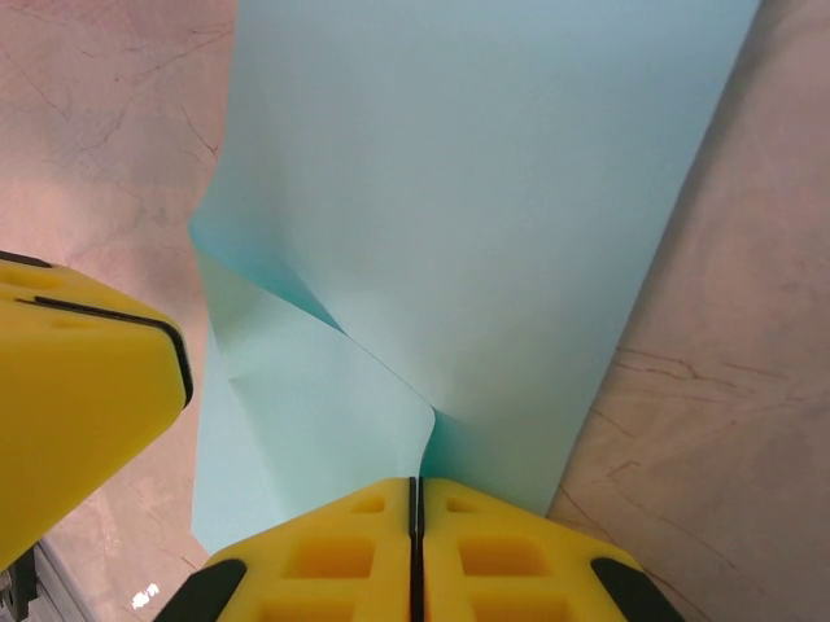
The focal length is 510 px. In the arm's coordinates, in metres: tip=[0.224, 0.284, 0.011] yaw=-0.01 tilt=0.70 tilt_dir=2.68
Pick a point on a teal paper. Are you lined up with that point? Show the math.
Teal paper: pixel (450, 175)
Spot straight below the gripper: (425, 498)
Offset right in the image ≈ 0.005 m
Offset up in the image ≈ 0.058 m
Image right, in the arm's axes = (cos(yaw), sin(yaw)) = (cos(-0.01), sin(-0.01)) = (1.000, -0.010)
Image up, in the arm's axes = (-sin(yaw), cos(yaw)) = (0.010, 1.000)
Move = offset right × image right + offset up × image up = 0.005 × (1.000, -0.010) + 0.058 × (0.010, 1.000) = (0.006, 0.058) m
Goal = tip + move = (0.224, 0.284) + (0.006, 0.058) = (0.230, 0.342) m
Length of the move = √(0.006² + 0.058²) = 0.058 m
Lined up (within 0.02 m)? 0.058 ≥ 0.02, so no
